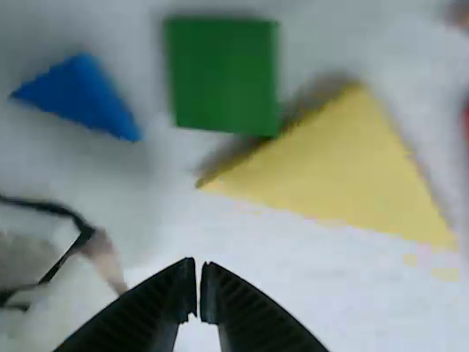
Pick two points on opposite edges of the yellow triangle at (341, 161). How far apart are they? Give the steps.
Physical size ≈ 4.7 cm
Endpoints: (327, 220), (359, 89)
Size in pixels = √((359 − 327)² + (220 − 89)²) = 135 px
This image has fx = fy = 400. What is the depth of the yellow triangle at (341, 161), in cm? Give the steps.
Distance from the camera = focal length × physical size ÷ size in pixels = 400 × 4.7 ÷ 135 = 13.9 cm
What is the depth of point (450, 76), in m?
0.131
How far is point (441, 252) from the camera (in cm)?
15.6
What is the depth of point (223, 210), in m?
0.158
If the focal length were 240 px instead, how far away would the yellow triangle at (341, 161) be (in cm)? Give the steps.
Distance from the camera = focal length × physical size ÷ size in pixels = 240 × 4.7 ÷ 135 = 8.4 cm
